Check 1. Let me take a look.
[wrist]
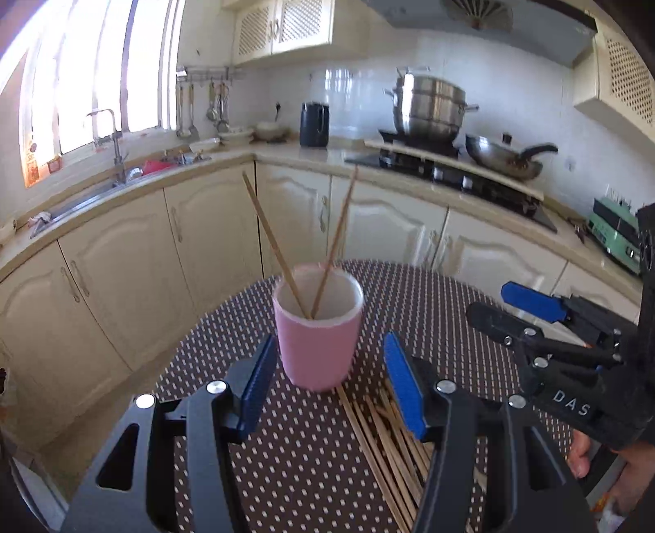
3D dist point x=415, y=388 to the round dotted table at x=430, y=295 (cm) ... 35.1
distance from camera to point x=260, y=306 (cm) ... 36.0
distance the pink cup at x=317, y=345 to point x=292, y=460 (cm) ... 12.0
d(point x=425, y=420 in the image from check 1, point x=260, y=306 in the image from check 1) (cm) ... 32.2
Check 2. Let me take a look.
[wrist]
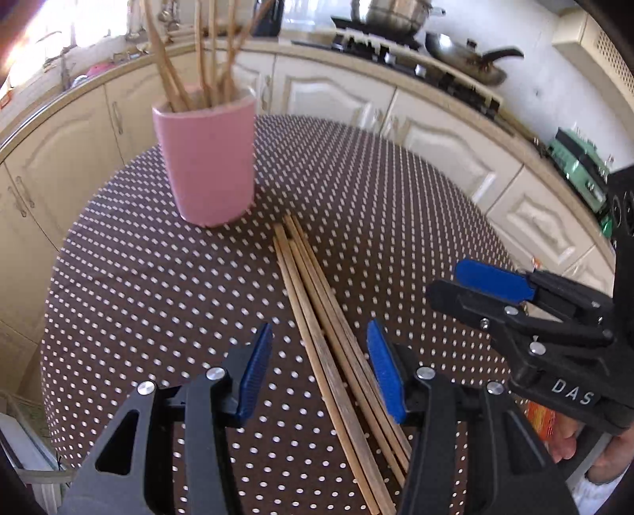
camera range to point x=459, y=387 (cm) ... 6.9
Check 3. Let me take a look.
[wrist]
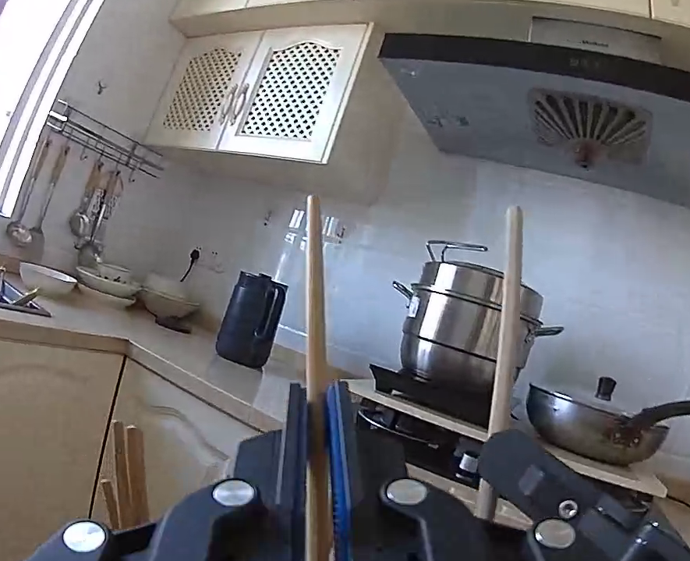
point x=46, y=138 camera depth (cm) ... 119.5
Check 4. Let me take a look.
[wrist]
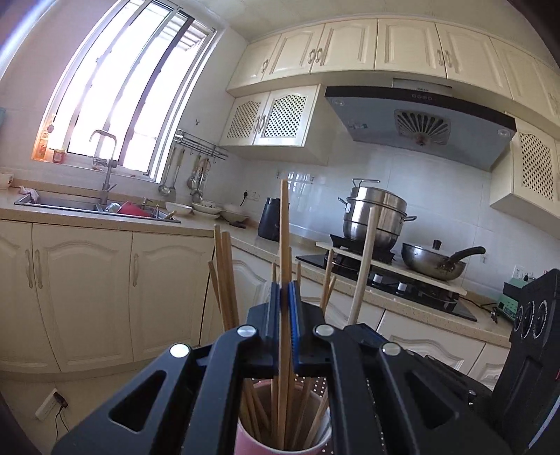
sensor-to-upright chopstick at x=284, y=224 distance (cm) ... 15.3
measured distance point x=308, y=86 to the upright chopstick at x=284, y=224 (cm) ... 131.1
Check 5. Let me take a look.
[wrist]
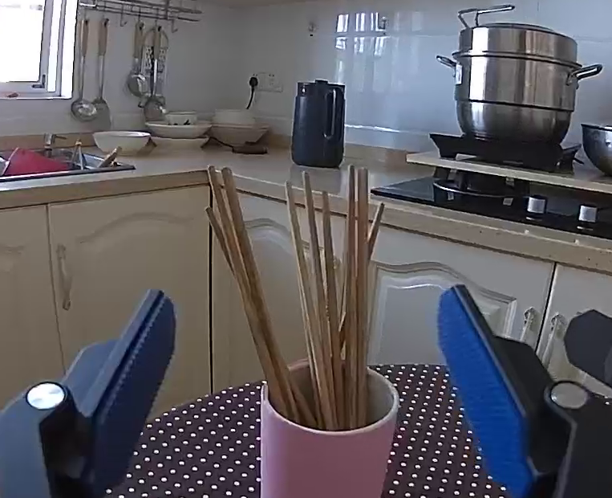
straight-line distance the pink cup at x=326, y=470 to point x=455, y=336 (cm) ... 18.2
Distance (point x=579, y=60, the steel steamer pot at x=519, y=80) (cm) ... 38.1
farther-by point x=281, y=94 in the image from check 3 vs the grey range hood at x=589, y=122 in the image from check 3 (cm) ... 35.3
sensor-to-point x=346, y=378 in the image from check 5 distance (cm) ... 31.5
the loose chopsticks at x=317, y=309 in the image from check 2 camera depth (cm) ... 18.0
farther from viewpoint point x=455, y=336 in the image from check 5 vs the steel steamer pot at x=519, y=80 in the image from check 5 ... steel steamer pot at x=519, y=80 in the image from check 5
